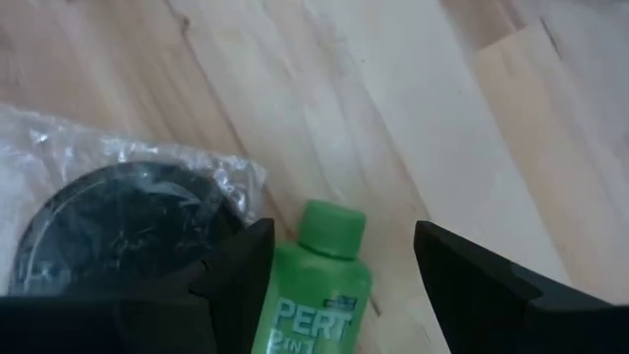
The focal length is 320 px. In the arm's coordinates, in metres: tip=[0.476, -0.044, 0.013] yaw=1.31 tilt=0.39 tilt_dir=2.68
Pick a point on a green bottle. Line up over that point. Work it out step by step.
Green bottle: at (319, 284)
Going straight down, the gripper lands at: (345, 233)
Offset right in the picture ≈ -0.009 m
Offset up in the picture ≈ -0.016 m
Picture right, in the arm's axes = (cos(yaw), sin(yaw)) = (cos(1.31), sin(1.31)) = (0.258, 0.966)
Picture up, in the arm's axes = (-sin(yaw), cos(yaw)) = (-0.966, 0.258)
Move = offset right × picture right + offset up × picture up = -0.009 × (0.258, 0.966) + (-0.016) × (-0.966, 0.258) = (0.013, -0.013) m
Goal = tip + move = (0.476, -0.044) + (0.013, -0.013) = (0.489, -0.057) m
Length of the move = √(0.013² + (-0.013)²) = 0.018 m
Lined up to begin with (within 0.02 m)? 0.018 < 0.02, so yes
